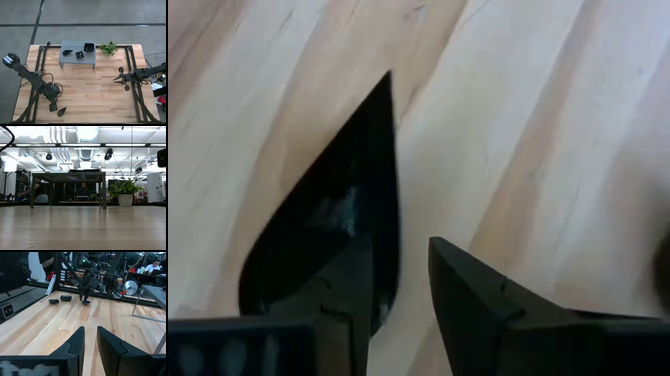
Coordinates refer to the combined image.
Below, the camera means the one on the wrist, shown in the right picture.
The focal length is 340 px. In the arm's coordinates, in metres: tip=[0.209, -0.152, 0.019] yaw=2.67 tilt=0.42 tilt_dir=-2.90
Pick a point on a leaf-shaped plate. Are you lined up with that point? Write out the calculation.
Leaf-shaped plate: at (334, 213)
Going straight down, the gripper lands at: (392, 242)
Gap right in the image ≈ -0.021 m
Gap up in the image ≈ 0.012 m
Image right, in the arm's axes = (cos(yaw), sin(yaw)) = (cos(2.67), sin(2.67)) = (-0.891, 0.454)
Image up, in the arm's axes = (-sin(yaw), cos(yaw)) = (-0.454, -0.891)
Move = gap right · image right + gap up · image up = -0.021 · (-0.891, 0.454) + 0.012 · (-0.454, -0.891) = (0.013, -0.020) m
New position = tip + move = (0.209, -0.152) + (0.013, -0.020) = (0.222, -0.172) m
Distance to move = √(0.013² + (-0.020)²) = 0.024 m
Lined up (within 0.02 m)? 0.024 ≥ 0.02, so no
